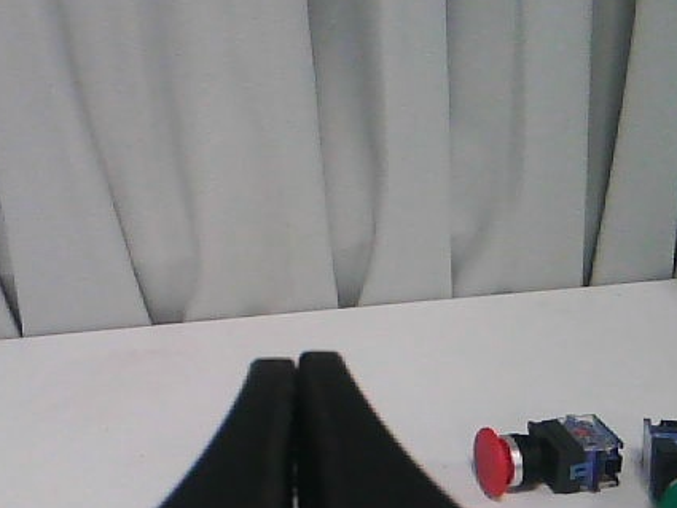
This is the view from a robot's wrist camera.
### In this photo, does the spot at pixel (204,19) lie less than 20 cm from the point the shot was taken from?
no

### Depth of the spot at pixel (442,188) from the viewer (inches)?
25.3 in

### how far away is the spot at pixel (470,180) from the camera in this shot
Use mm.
647 mm

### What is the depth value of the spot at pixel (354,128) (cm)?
62.5 cm

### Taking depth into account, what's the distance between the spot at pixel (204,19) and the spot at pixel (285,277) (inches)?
8.8 in

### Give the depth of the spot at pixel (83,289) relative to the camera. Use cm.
64.9 cm

